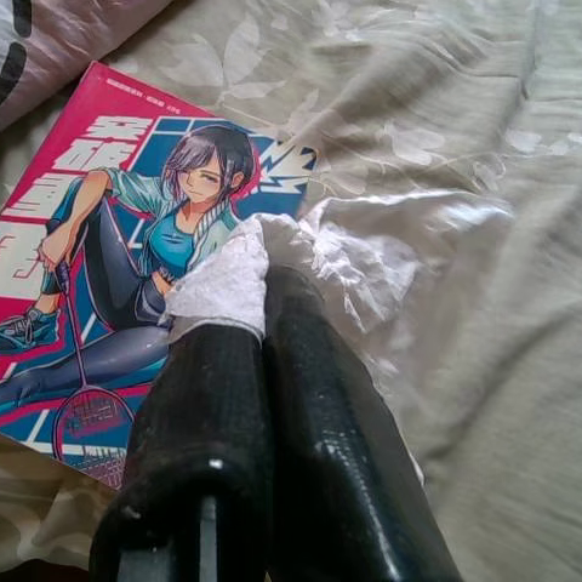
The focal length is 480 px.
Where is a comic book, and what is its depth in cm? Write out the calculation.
Location: (45, 348)
Edge pixels: (9, 437), (208, 113)
Size in the image = √((208 - 9)² + (437 - 113)²) = 380 px
Physical size ≈ 18.0 cm
Distance = focal length × physical size / size in the image = 480 × 18.0 / 380 = 22.7 cm
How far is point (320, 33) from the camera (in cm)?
27.9
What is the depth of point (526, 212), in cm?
26.1
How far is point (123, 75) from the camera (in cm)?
25.0
